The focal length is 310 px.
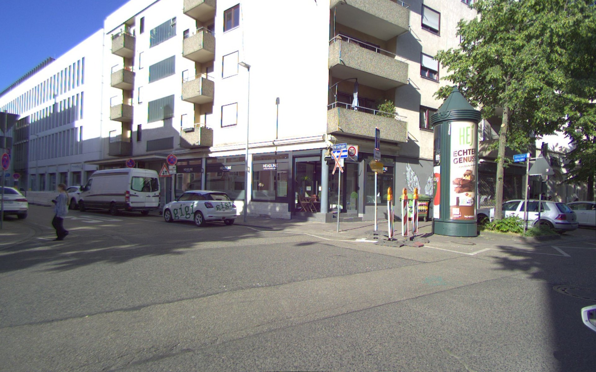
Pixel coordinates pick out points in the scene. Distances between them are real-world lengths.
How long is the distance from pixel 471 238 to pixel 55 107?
44.8 m

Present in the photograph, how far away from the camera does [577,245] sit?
9.83 metres

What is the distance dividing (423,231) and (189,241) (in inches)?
346

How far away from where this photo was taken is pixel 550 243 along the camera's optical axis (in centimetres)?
1025

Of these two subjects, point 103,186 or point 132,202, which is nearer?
point 132,202

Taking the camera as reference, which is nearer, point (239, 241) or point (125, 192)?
point (239, 241)

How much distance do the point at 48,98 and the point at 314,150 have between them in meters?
40.2

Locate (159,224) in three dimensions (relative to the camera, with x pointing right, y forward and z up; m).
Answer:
(-5.85, 12.68, -1.46)

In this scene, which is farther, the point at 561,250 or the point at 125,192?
the point at 125,192

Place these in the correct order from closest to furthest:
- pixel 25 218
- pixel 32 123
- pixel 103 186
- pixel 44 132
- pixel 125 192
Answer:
1. pixel 25 218
2. pixel 125 192
3. pixel 103 186
4. pixel 44 132
5. pixel 32 123

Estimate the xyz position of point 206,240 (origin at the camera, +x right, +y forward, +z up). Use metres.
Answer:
(-2.80, 9.15, -1.51)

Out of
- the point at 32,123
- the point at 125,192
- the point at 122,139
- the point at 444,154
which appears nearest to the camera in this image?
the point at 444,154

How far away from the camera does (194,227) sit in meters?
12.1

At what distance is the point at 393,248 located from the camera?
827cm

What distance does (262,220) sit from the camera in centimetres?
1439

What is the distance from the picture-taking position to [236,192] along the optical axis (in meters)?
23.1

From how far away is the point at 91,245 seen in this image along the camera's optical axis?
7922 millimetres

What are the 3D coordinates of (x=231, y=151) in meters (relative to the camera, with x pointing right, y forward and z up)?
(-4.11, 18.27, 2.14)

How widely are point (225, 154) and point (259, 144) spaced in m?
2.99

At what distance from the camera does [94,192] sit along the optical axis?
1844cm

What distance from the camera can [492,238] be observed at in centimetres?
1092

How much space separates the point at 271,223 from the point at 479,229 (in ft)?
29.1

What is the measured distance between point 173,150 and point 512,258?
2036cm
